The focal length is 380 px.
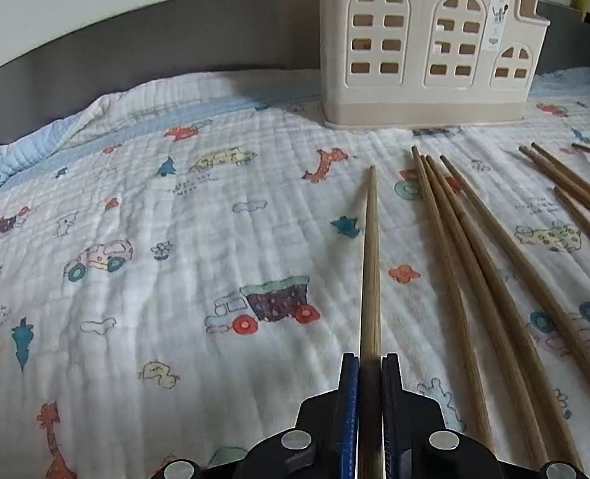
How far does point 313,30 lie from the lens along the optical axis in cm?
35.7

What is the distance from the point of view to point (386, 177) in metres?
0.246

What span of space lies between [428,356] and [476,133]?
21.4 cm

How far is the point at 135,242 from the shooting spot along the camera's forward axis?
8.77 inches

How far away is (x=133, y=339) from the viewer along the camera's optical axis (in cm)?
17.2

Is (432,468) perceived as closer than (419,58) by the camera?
Yes

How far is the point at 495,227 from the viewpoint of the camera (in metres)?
0.199

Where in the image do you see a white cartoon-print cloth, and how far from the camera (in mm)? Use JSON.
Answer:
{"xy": [120, 252], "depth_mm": 218}

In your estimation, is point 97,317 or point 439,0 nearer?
point 97,317

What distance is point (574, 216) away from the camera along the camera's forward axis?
0.668 ft

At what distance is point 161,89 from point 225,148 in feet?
0.395

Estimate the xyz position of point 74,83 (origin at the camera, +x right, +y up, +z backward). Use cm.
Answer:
(-24.3, 16.6, -33.1)

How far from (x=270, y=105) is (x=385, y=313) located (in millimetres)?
243

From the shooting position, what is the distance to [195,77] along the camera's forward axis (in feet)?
1.137

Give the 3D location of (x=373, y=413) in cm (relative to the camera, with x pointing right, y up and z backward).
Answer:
(2.2, -5.1, -10.2)

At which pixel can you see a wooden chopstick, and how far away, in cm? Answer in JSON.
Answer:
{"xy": [368, 265], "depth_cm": 16.5}

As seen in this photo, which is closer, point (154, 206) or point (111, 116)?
point (154, 206)

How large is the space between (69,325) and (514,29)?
37.1cm

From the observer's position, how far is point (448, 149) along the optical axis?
26.8 centimetres
